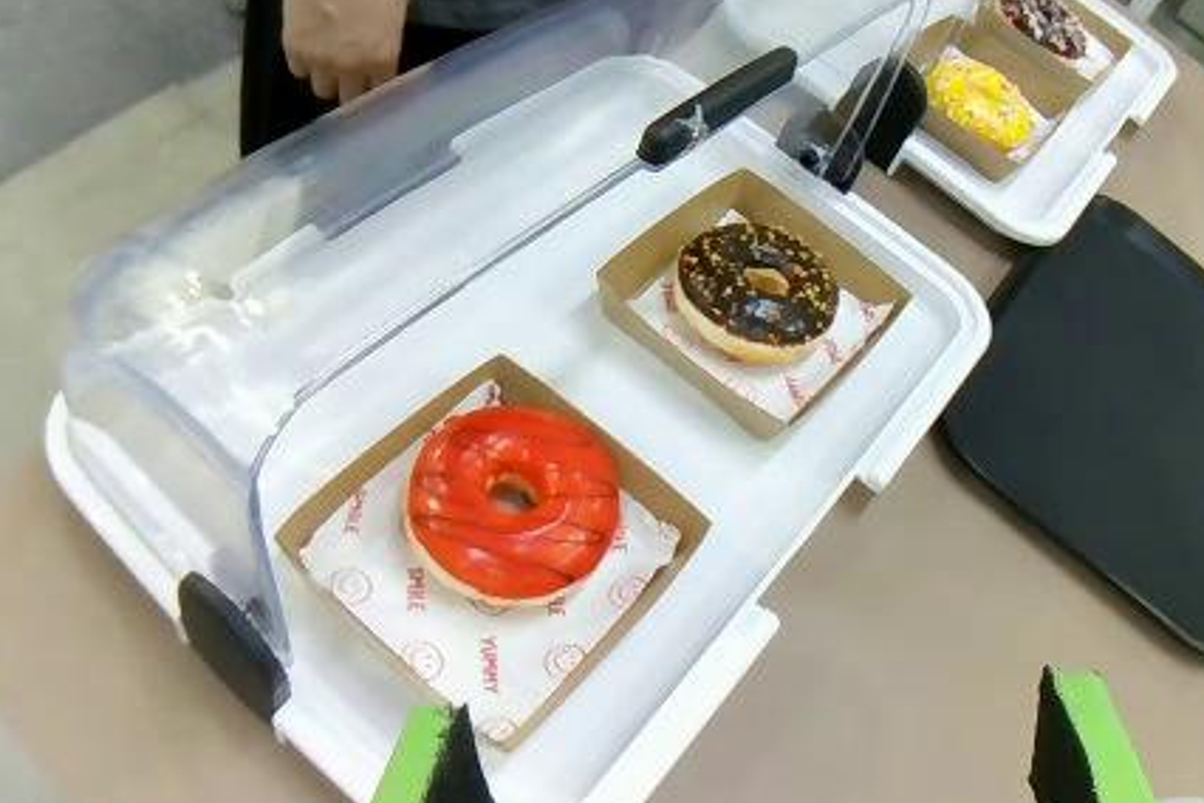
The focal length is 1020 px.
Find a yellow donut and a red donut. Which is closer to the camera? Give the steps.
Yellow donut: at (968, 91), depth ≈ 73.8 cm
Red donut: at (515, 487), depth ≈ 44.3 cm
Compare the depths: 44.3 < 73.8
Closer to the camera: red donut
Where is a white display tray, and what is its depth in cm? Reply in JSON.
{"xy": [577, 778], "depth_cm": 40.1}
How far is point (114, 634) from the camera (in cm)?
38.1
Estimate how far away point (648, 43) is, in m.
0.443
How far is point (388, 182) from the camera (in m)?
0.350
